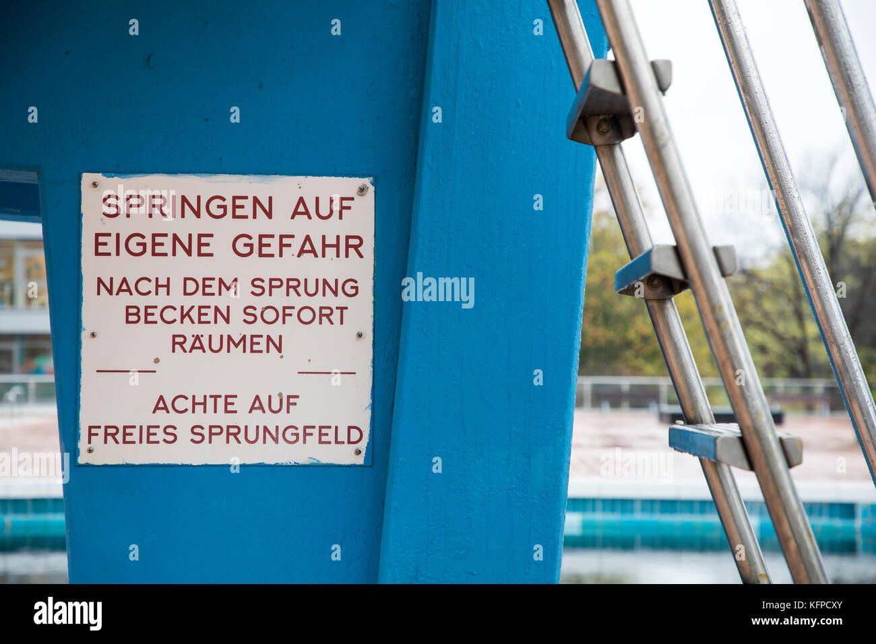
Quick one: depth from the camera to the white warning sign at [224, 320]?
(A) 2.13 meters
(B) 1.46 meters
(B) 1.46 meters
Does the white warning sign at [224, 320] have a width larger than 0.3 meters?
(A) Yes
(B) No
(A) Yes
